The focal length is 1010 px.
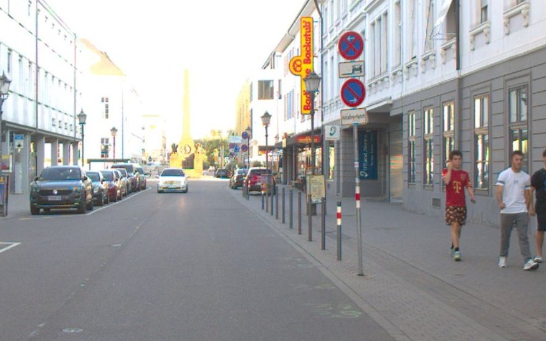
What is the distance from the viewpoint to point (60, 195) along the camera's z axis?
107 feet

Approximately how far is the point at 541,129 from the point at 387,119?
2183 cm

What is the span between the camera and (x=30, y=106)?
58.8m

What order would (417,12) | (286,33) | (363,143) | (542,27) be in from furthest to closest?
(286,33), (363,143), (417,12), (542,27)

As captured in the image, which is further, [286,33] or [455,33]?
[286,33]

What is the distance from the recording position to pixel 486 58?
2554 centimetres

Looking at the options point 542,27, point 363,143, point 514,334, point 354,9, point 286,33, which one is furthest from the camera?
point 286,33

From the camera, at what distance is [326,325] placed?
32.6 feet

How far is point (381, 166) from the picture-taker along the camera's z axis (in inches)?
2023

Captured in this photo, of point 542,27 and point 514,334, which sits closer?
point 514,334

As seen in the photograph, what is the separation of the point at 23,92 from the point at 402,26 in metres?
28.1

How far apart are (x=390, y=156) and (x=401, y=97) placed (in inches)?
509

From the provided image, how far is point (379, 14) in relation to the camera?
40.5 m

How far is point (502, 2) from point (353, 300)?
1413 cm

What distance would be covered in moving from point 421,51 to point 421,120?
6.94 ft

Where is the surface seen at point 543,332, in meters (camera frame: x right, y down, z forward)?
(2.66, 1.53, 10.02)

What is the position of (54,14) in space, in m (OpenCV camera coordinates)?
(-14.98, -10.24, 68.50)

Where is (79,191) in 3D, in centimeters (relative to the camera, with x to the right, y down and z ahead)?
(-636, 65, 3290)

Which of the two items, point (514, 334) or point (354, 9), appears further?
point (354, 9)

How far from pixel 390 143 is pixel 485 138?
74.8 feet

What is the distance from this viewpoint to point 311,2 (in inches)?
2422

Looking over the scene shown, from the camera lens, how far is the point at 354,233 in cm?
2375

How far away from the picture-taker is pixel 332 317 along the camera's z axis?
1057 cm
